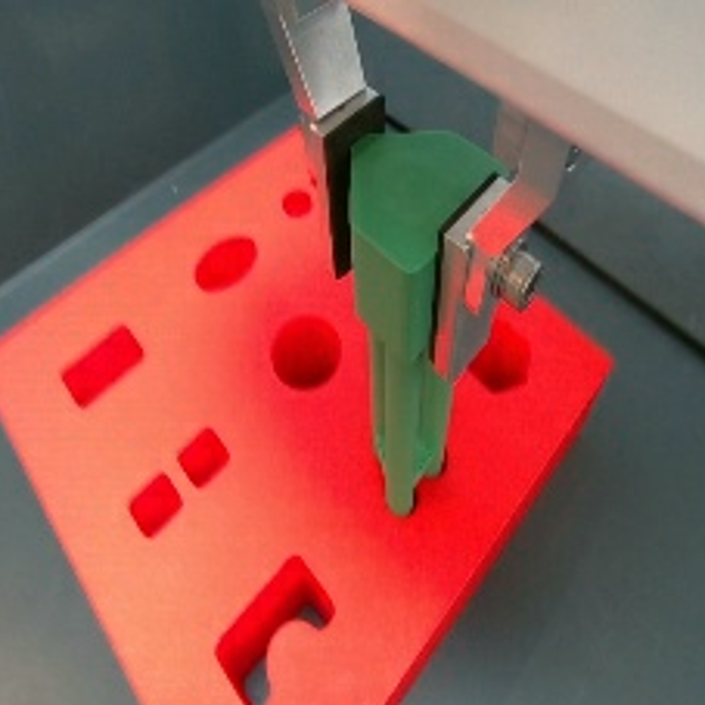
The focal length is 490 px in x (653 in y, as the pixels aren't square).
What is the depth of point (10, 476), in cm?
26.7
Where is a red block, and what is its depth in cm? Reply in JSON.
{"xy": [222, 510], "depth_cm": 20.5}
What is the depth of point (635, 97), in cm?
6.3
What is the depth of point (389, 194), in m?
0.129
